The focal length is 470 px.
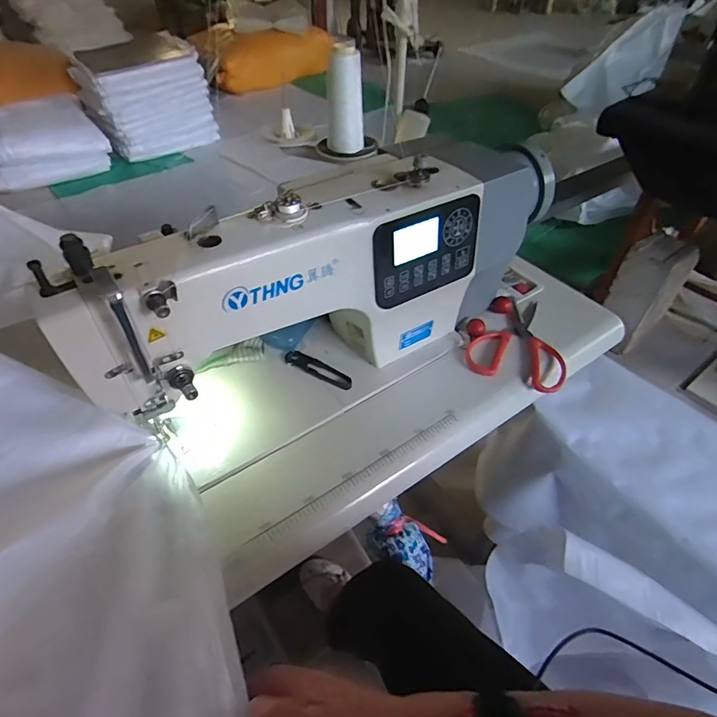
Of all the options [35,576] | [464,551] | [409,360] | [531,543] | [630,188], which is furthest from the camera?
[630,188]

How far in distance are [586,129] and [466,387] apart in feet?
7.417

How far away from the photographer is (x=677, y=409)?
85.1cm

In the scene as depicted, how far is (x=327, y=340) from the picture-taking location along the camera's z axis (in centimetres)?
67.3

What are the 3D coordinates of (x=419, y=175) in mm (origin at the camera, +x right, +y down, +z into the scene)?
(66, -200, 510)

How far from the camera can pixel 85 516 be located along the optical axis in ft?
1.448

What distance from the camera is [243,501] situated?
48.2 cm

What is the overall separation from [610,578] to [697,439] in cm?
35.1

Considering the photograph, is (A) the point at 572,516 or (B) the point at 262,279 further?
(A) the point at 572,516

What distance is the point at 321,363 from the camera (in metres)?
0.629

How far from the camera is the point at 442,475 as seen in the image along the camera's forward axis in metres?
1.275

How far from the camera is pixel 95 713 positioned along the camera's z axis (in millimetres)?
351

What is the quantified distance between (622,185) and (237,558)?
241.0 cm

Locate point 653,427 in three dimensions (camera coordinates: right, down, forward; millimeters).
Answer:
(527, 123, 835)

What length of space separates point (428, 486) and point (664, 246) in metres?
1.077

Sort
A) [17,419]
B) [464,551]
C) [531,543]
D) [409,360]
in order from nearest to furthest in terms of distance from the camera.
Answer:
[17,419] < [409,360] < [531,543] < [464,551]

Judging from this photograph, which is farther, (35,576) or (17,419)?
(17,419)

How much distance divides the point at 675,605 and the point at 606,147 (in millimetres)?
2008

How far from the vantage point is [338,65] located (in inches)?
31.65

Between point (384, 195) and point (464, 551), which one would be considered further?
point (464, 551)

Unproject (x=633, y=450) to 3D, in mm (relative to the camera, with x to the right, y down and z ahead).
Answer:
(477, 159, 810)

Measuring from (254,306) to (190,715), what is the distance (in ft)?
1.094

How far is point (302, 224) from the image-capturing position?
0.458 meters
